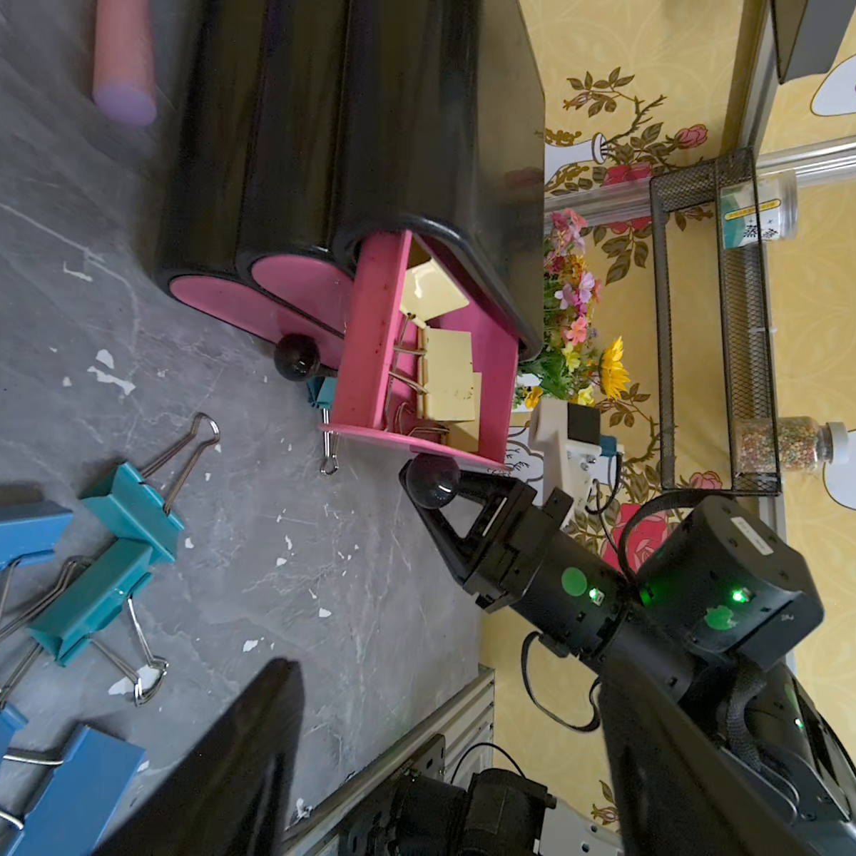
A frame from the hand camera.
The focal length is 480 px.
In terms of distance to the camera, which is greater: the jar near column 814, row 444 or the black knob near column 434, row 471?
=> The jar
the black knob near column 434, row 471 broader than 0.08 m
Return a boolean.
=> False
